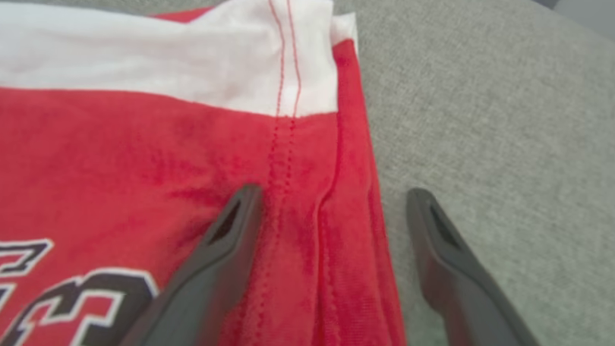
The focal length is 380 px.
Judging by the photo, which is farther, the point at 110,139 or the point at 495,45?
the point at 495,45

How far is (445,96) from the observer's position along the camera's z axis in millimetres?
122

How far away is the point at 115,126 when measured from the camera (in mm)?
104

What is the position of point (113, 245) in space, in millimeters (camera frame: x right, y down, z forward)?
(-44, 16, 87)

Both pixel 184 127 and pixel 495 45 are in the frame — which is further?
pixel 495 45

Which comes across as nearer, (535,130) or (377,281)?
(377,281)

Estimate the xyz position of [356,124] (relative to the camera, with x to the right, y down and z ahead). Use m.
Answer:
(0.015, -0.015, 0.112)

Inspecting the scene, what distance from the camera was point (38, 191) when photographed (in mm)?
95

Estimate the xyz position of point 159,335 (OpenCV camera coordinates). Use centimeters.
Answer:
(-2.5, 2.8, 6.5)

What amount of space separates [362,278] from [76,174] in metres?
0.077

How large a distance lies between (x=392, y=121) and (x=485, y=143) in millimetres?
31

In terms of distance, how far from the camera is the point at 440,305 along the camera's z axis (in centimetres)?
7.9

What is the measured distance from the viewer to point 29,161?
98 millimetres

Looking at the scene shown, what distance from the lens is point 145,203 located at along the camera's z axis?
0.096 metres

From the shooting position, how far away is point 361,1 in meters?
0.141

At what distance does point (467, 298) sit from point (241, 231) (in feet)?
0.164

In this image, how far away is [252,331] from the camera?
3.34 inches

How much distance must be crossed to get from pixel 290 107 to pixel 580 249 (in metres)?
0.094

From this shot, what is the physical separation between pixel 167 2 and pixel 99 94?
0.046m

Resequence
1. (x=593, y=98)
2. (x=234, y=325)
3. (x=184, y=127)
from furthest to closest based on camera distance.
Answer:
(x=593, y=98), (x=184, y=127), (x=234, y=325)

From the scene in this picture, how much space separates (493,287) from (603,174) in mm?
76

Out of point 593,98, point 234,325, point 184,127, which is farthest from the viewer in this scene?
point 593,98

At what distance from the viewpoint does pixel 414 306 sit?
0.295 feet
